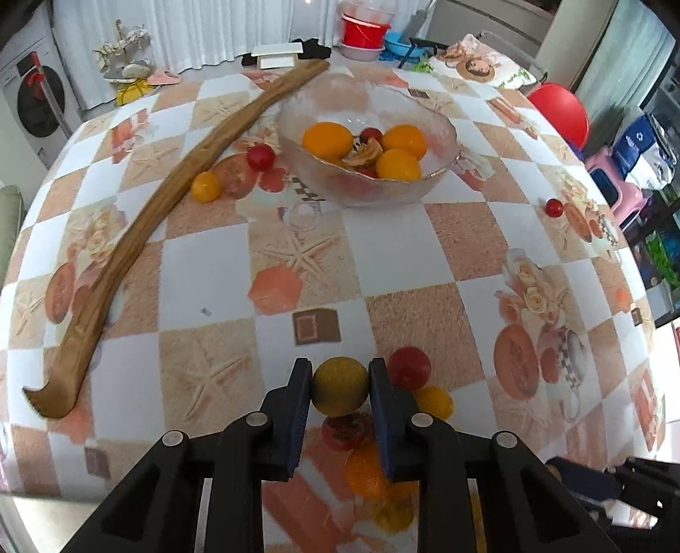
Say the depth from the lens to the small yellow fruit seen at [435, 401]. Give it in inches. 4.9 inches
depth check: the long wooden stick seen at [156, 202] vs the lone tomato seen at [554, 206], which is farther the lone tomato
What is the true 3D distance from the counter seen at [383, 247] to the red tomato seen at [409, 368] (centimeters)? 8.2 centimeters
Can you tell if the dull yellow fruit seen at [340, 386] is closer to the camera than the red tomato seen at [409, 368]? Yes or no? yes
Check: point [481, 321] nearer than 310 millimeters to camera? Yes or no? yes
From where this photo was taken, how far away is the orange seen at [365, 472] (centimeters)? 9.8 centimeters
